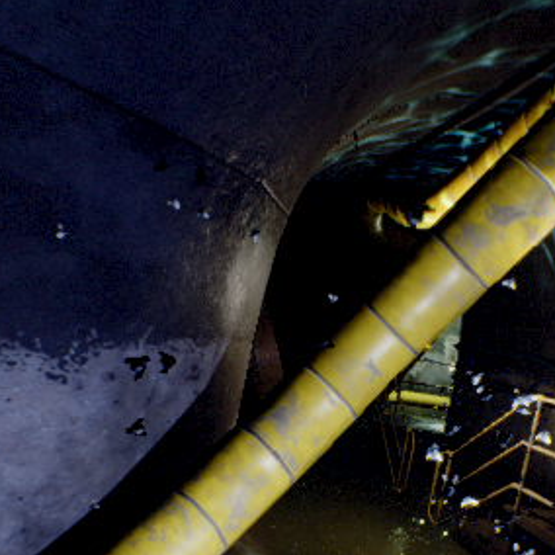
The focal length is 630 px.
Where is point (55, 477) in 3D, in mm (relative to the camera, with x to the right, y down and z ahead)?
(-968, 889, 2690)

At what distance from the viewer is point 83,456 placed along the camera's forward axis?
2.79m

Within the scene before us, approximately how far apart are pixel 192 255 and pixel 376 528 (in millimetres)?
5959

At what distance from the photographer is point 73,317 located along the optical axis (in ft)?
8.86

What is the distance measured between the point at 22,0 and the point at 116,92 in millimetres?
442

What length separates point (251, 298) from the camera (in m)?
4.17

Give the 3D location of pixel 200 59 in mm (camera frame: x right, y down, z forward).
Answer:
(-311, -874, 2898)

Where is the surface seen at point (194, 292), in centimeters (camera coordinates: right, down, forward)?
(-42, 10, 332)

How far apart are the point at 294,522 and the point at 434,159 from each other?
4.72 meters

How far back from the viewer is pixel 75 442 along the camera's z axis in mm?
2756

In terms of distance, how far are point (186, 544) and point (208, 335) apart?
1.21 metres

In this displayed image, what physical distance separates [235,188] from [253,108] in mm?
394

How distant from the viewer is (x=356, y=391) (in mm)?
3072

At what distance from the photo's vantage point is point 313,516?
790 cm

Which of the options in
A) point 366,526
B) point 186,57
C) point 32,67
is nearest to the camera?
point 32,67

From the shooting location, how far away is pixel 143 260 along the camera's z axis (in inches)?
117

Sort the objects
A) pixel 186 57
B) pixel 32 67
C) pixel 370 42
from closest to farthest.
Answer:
1. pixel 32 67
2. pixel 186 57
3. pixel 370 42

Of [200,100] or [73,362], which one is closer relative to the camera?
[73,362]

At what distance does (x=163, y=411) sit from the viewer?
3.23 meters

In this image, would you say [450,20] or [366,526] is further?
[366,526]

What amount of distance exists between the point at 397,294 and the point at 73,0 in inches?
69.3

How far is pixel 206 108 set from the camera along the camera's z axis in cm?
305

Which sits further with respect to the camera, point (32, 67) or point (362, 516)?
point (362, 516)
